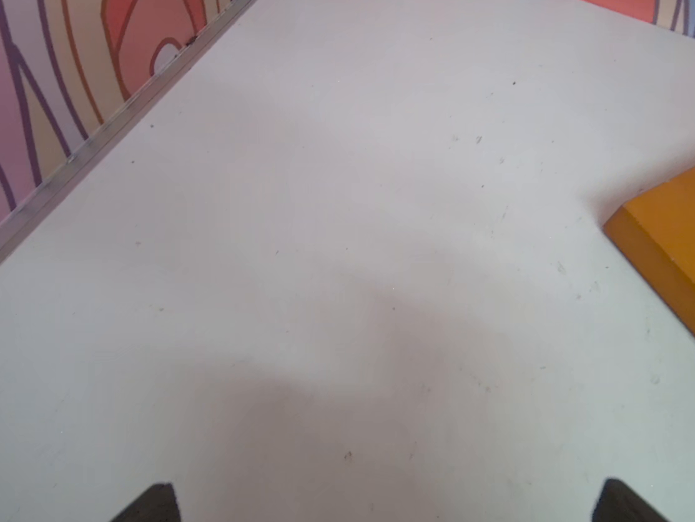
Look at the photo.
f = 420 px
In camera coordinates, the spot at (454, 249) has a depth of 0.200m.
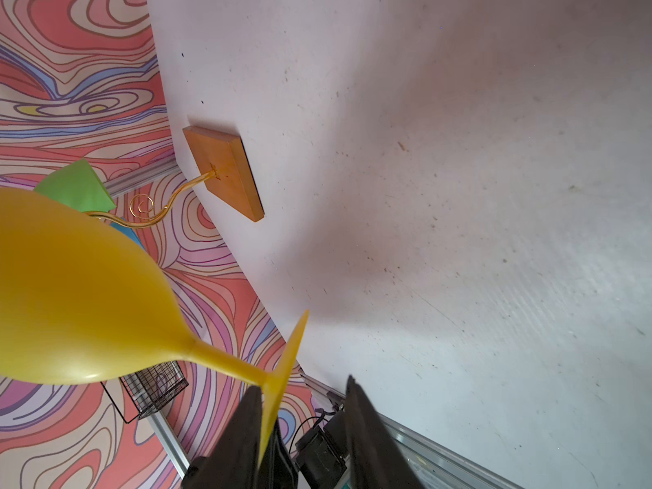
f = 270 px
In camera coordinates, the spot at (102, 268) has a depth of 0.111m.
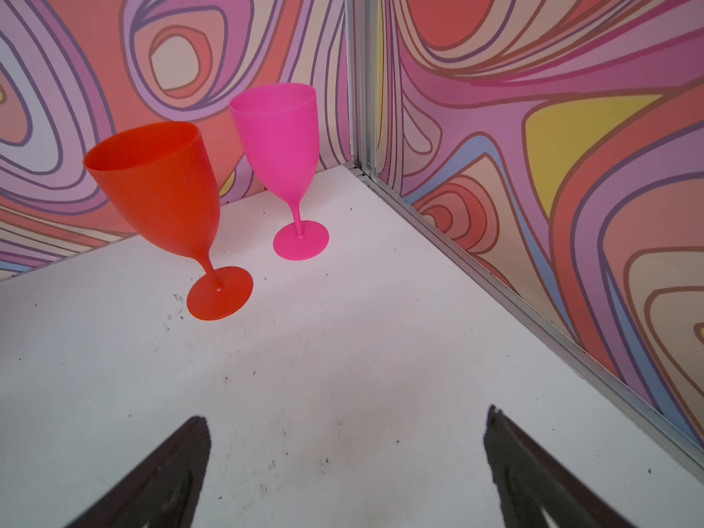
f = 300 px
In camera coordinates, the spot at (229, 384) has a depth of 0.264m.
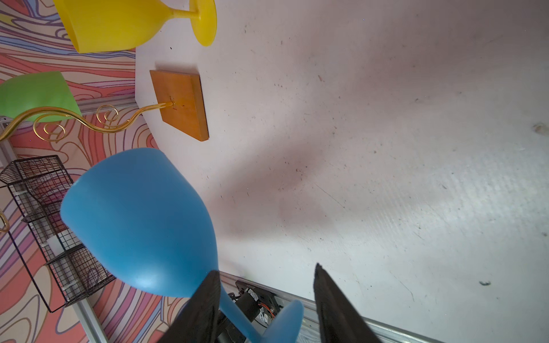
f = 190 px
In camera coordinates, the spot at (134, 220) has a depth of 0.127m.
